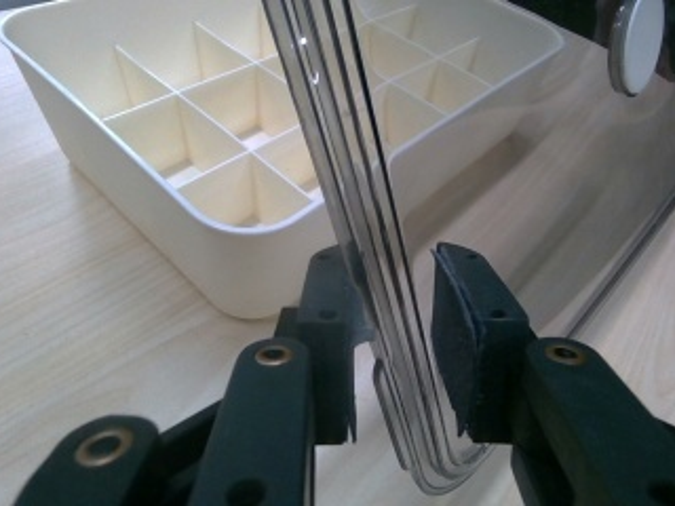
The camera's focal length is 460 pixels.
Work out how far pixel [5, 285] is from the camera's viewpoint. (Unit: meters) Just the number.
0.225
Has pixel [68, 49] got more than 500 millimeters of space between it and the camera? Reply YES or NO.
NO.
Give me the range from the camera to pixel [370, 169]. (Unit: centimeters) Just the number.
7.5
